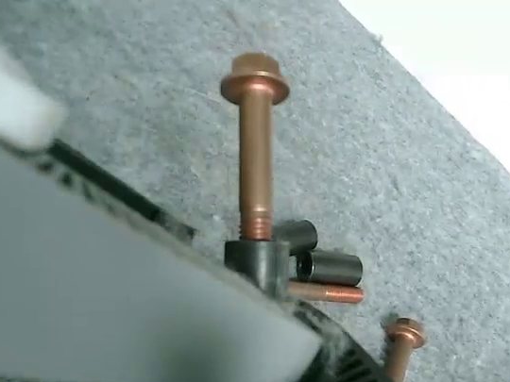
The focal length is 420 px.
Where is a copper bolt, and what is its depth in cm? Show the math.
Position in the image: (254, 85)
Edge pixels: (255, 53), (255, 239)
Size in pixels = 239 - 53 = 186 px
True size: about 4.9 cm
Distance from the camera = focal length * true size / size in pixels = 420 * 4.9 / 186 = 11.1 cm
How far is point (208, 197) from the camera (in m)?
0.23
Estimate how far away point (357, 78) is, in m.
0.38
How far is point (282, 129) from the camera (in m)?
0.29
